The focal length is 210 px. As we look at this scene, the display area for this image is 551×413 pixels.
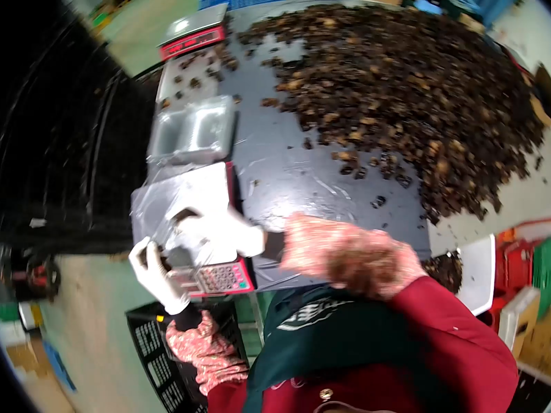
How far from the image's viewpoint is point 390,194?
49.5 centimetres

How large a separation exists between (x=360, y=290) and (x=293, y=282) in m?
0.245

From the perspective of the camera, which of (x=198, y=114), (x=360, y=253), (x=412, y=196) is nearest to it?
(x=360, y=253)

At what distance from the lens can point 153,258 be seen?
30.3 centimetres

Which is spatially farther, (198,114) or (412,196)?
(198,114)

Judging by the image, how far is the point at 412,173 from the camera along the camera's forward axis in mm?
491

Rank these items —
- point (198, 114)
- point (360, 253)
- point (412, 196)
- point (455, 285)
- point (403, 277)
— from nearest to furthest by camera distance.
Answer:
point (403, 277)
point (360, 253)
point (412, 196)
point (198, 114)
point (455, 285)

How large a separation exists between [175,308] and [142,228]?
0.254 m

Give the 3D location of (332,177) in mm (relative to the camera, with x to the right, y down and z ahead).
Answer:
(146, -75, 525)

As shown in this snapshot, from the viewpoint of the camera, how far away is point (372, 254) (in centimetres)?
27.5

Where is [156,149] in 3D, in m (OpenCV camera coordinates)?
(-0.366, -0.176, 0.550)

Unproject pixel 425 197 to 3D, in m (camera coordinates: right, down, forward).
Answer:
(0.403, -0.029, 0.465)

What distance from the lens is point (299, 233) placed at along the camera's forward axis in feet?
0.946

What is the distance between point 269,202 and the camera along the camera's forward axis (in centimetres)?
53.9

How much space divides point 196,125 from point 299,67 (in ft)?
1.201

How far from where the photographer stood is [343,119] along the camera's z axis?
514 mm

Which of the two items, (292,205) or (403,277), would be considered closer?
(403,277)

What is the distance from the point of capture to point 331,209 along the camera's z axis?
0.512 meters

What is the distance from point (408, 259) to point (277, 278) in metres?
0.330

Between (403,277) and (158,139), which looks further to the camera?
(158,139)

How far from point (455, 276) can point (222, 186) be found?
3.828ft

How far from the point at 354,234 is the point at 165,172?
1.449ft

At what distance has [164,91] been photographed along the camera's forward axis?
656mm
